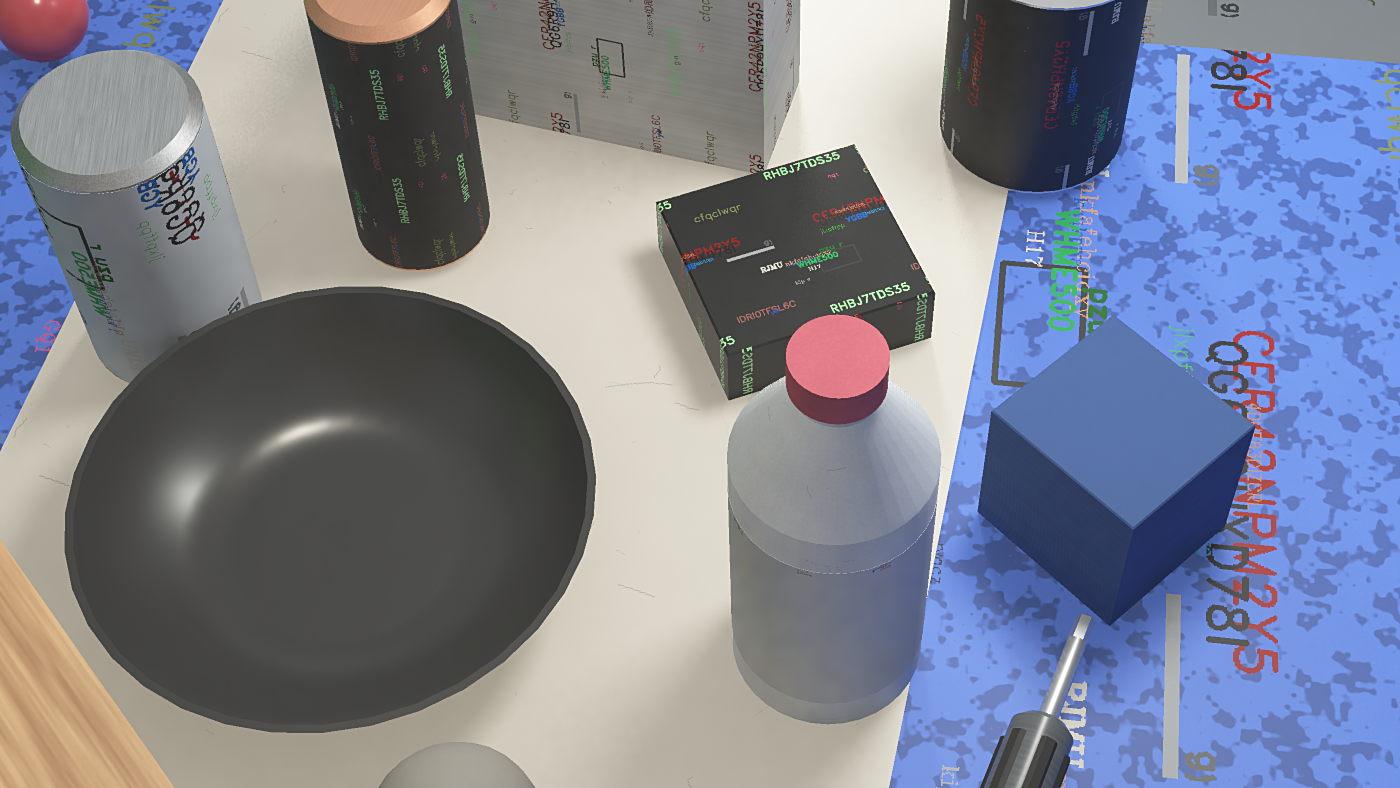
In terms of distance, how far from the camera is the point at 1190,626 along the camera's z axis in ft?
2.572

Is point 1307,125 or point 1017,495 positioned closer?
point 1017,495

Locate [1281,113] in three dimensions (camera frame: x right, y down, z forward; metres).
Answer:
(0.238, -0.115, 0.922)

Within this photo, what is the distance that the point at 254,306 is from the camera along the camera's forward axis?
828 mm

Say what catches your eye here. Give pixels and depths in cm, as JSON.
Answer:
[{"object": "block", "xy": [1112, 468], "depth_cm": 74.6}]

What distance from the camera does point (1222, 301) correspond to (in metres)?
0.866

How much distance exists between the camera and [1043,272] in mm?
877

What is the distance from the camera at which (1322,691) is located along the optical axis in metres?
0.768

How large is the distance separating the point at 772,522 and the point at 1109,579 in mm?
151

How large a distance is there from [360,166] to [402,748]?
0.716 feet

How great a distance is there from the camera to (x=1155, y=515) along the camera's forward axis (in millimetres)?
740

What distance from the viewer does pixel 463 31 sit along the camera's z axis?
891 mm

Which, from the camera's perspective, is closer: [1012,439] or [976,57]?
[1012,439]

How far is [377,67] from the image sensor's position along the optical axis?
0.786 meters

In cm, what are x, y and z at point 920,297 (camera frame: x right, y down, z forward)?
(8.2, -3.6, 83.4)

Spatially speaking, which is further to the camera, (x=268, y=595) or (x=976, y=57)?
(x=976, y=57)

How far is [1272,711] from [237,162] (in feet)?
1.511

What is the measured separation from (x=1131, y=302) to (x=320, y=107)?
34.2 cm
